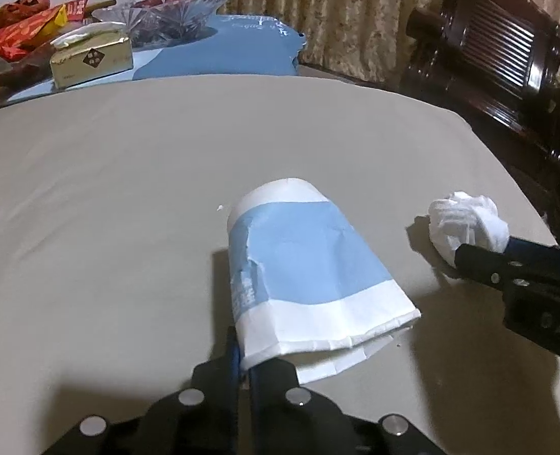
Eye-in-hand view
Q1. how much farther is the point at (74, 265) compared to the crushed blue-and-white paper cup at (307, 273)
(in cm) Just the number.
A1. 3.4

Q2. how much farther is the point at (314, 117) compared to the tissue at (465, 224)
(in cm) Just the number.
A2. 12.6

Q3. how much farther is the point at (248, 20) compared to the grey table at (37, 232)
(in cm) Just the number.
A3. 51.5

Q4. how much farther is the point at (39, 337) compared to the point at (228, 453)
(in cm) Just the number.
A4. 5.8

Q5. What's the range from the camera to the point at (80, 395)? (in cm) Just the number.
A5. 10.3

